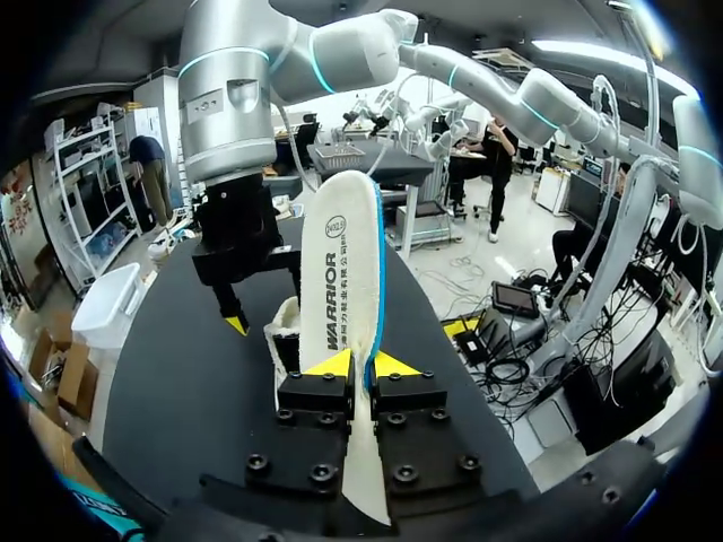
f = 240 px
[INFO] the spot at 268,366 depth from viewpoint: 13 in
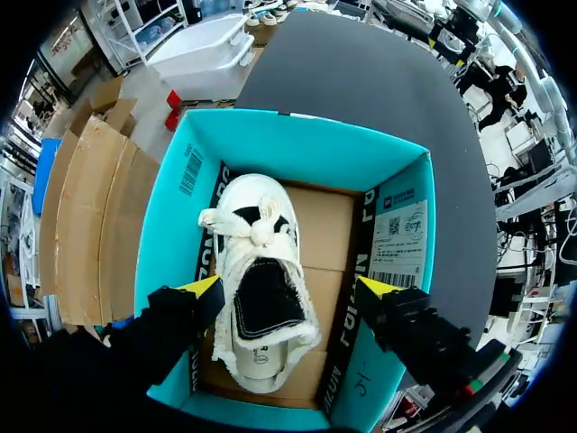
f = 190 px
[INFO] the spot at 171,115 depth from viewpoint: 42 in
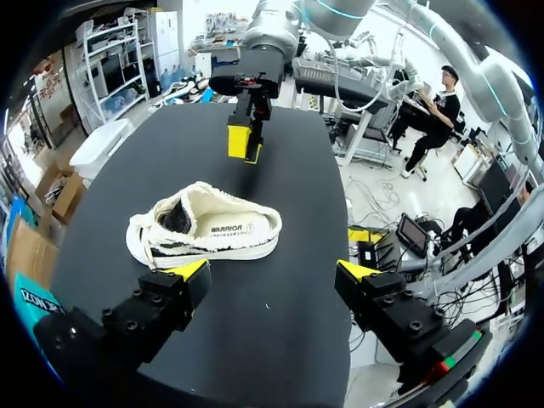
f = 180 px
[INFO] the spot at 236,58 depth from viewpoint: 124 in
